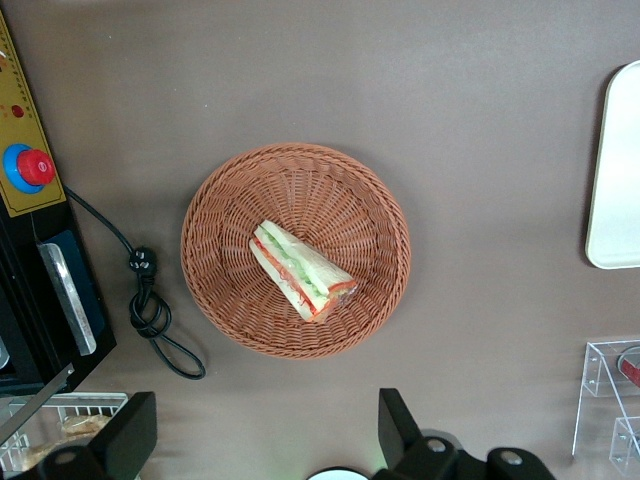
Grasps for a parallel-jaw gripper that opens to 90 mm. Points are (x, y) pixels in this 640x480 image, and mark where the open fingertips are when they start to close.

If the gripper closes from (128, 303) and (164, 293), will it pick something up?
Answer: No

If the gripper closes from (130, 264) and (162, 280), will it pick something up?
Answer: Yes

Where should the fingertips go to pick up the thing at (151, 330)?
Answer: [[132, 284], [166, 287]]

